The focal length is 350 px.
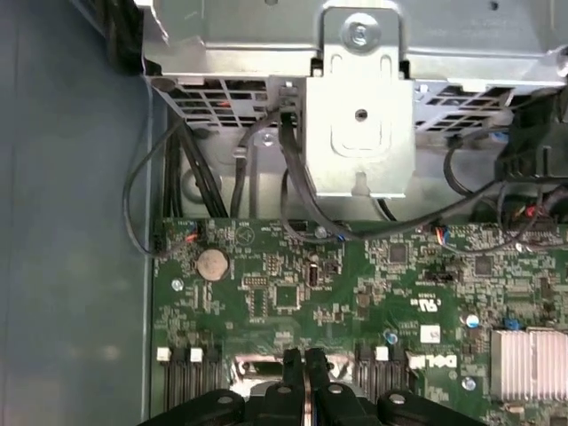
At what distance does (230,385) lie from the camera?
23.0 cm

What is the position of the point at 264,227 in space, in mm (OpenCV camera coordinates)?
(-11, 7, 234)

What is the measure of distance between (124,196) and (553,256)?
0.275 m

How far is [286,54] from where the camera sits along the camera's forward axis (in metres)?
0.155

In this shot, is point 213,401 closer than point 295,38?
Yes

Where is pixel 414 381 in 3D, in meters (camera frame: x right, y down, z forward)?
(0.081, 0.101, 0.214)

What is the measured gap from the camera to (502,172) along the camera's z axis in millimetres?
186

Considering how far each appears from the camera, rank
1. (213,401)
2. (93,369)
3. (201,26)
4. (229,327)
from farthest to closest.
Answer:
(229,327) → (93,369) → (201,26) → (213,401)

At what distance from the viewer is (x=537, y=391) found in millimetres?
226

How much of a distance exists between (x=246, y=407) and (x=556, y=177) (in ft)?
0.549

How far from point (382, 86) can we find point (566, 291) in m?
0.199

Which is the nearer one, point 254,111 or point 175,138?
point 254,111

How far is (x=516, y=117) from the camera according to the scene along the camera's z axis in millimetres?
188

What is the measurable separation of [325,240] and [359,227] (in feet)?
0.082

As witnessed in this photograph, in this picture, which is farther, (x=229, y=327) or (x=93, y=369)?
(x=229, y=327)

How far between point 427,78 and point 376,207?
10.7 centimetres

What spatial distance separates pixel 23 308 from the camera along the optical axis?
0.118m

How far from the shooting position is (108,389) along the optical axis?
179 millimetres

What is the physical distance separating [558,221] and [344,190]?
0.180 meters

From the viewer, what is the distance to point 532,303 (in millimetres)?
234

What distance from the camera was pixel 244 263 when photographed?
0.765 feet

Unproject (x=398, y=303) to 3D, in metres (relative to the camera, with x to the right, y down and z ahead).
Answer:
(0.078, 0.058, 0.233)

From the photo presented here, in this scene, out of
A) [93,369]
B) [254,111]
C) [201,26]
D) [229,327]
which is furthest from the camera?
[229,327]
